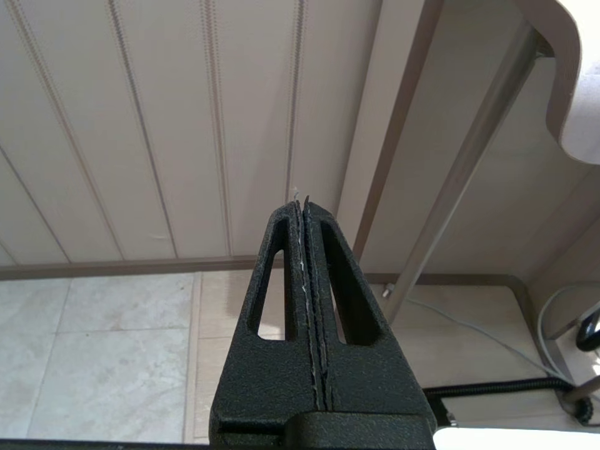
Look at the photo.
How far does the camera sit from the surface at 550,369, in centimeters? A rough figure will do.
roughly 94 cm

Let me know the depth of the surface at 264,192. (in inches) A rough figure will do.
roughly 32 in

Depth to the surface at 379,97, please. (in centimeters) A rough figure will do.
roughly 59 cm

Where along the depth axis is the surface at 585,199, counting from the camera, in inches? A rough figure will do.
roughly 33 in

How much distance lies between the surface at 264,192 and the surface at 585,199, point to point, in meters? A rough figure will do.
roughly 0.62 m

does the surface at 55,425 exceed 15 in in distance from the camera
yep

